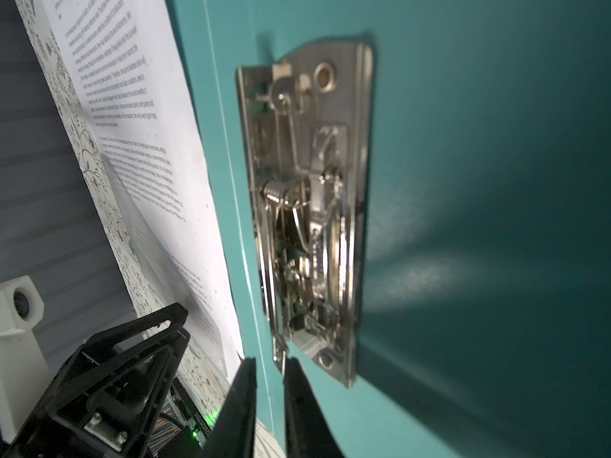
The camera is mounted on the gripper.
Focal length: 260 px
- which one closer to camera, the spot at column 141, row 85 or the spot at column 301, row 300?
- the spot at column 301, row 300
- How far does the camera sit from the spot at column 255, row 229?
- 88 millimeters
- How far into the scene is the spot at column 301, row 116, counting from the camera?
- 68 millimeters
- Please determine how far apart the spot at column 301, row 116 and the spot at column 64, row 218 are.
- 540 millimeters
